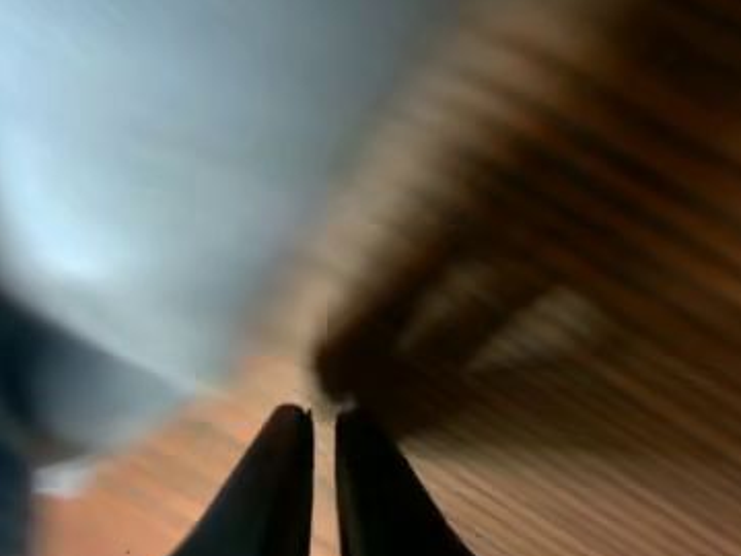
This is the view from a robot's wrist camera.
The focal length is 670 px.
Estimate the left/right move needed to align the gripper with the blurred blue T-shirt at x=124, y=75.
2 cm to the left.

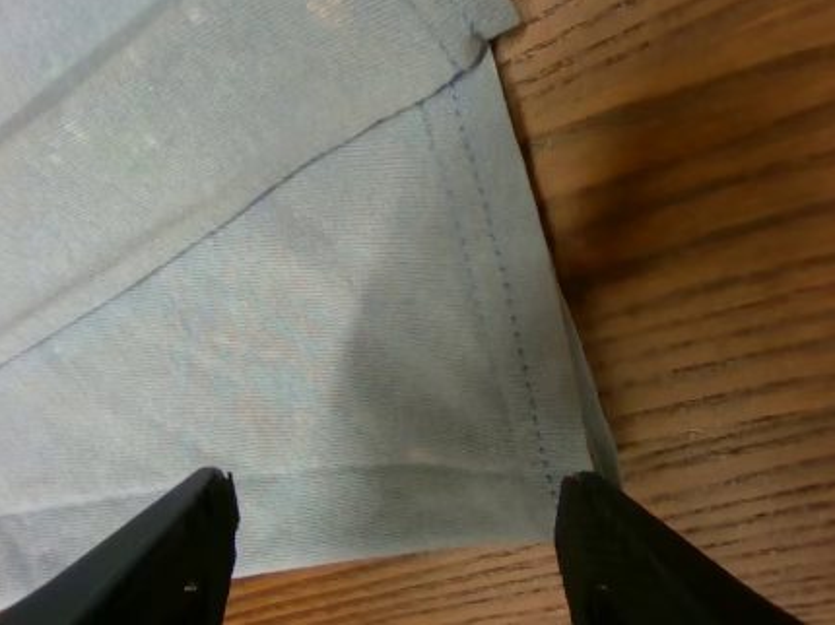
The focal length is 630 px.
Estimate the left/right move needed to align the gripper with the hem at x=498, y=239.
2 cm to the right.

